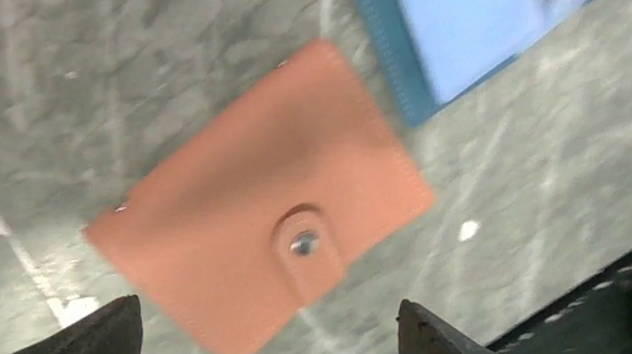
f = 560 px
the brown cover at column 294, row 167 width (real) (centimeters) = 11
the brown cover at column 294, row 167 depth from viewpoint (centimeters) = 21
